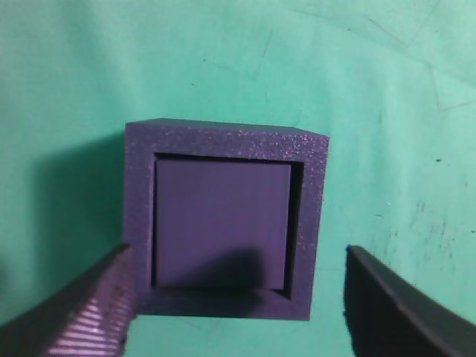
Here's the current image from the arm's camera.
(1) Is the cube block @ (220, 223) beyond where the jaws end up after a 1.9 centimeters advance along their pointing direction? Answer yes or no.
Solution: yes
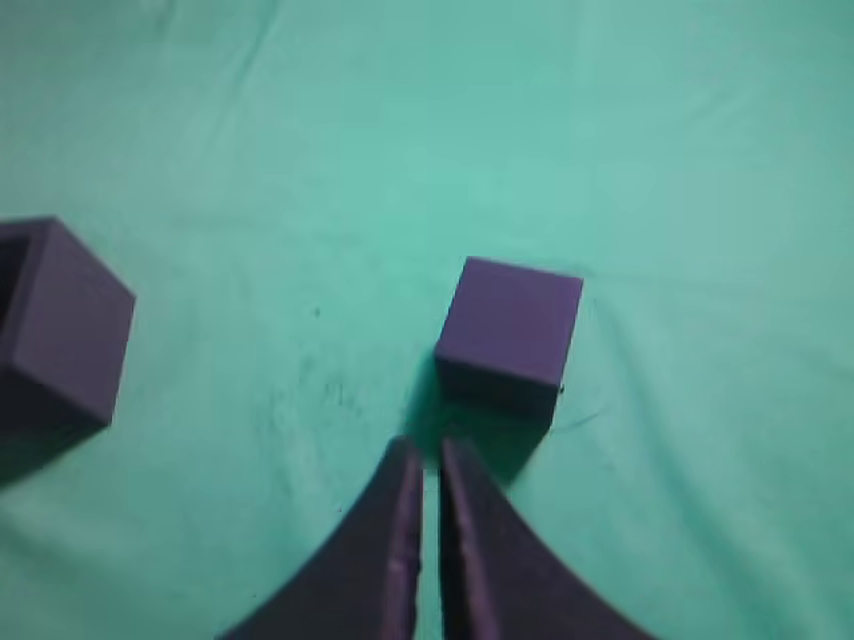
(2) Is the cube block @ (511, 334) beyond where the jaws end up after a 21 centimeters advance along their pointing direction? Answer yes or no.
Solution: no
